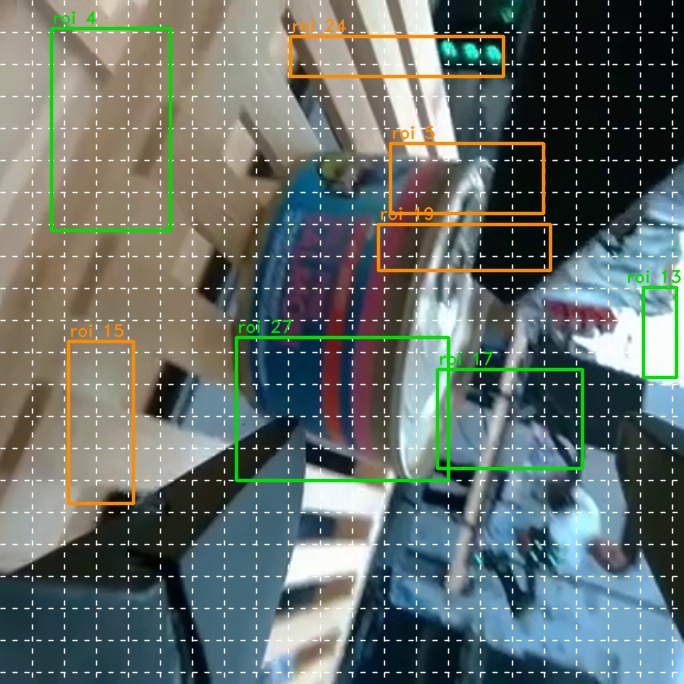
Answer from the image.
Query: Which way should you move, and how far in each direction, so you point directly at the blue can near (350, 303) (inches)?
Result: The offset is 0.8 in left and 0.6 in up.
